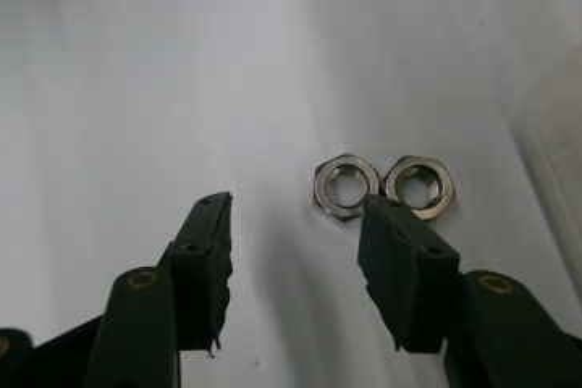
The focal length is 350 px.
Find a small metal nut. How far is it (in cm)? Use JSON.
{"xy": [346, 165], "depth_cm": 12.5}
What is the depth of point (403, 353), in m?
0.12
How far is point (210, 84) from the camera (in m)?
0.14
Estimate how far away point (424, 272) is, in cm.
6.9
